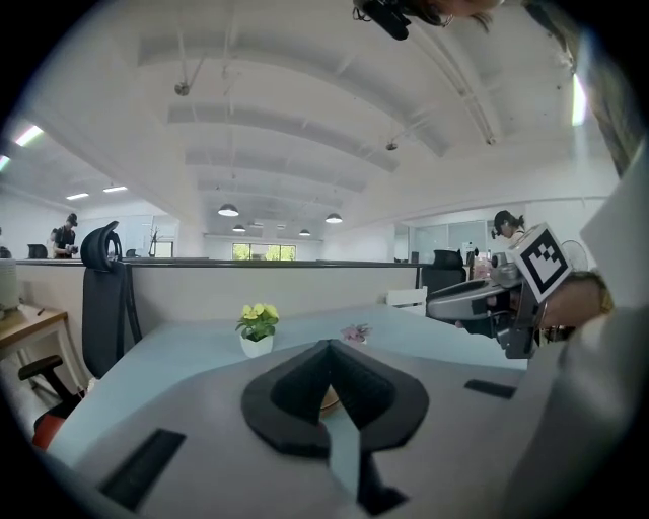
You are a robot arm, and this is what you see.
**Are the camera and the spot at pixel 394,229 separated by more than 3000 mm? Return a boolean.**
True

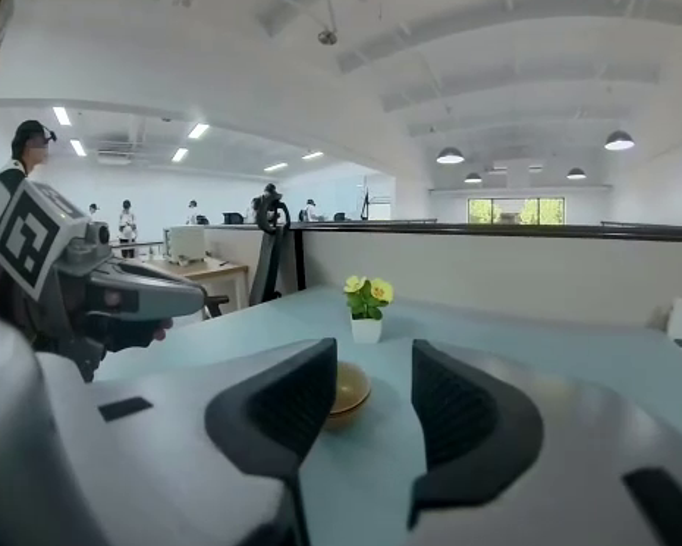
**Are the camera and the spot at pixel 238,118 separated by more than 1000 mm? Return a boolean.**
True

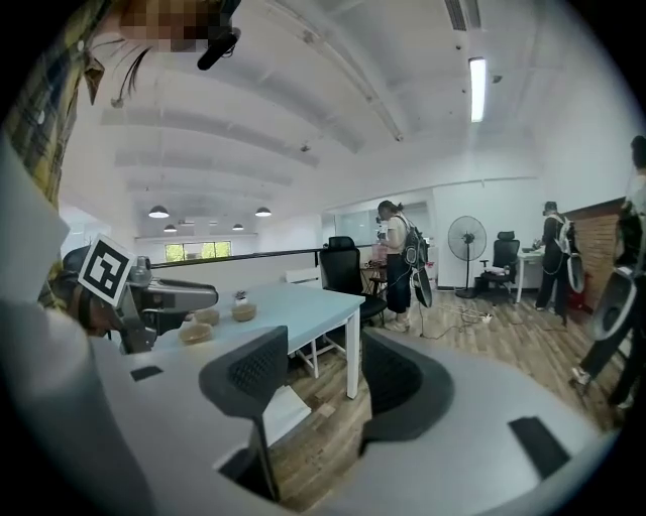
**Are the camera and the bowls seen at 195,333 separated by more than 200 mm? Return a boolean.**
True

